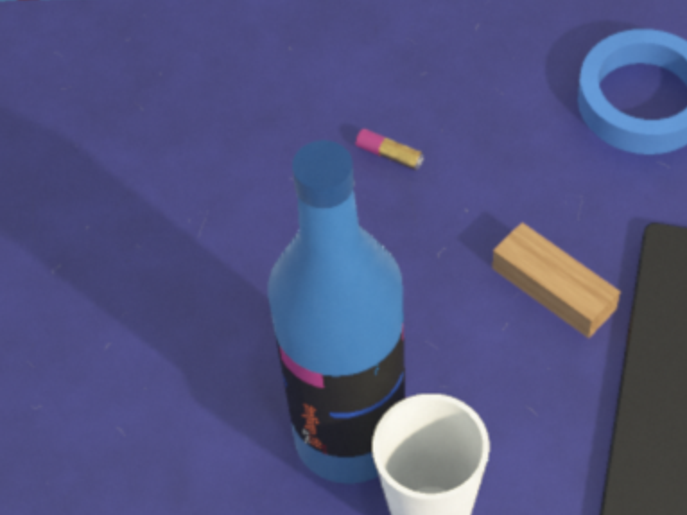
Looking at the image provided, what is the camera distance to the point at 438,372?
39.69 inches

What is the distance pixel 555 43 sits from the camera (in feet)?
3.818

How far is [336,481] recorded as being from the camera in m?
0.967

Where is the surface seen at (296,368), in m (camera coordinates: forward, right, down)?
(0.852, -0.027, 0.065)

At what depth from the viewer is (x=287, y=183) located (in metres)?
1.101

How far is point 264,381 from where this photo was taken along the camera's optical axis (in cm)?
101.1

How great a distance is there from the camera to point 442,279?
3.443 feet

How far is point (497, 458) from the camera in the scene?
970 millimetres

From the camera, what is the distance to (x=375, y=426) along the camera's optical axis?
90.6cm

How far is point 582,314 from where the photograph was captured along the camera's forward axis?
1.001 meters
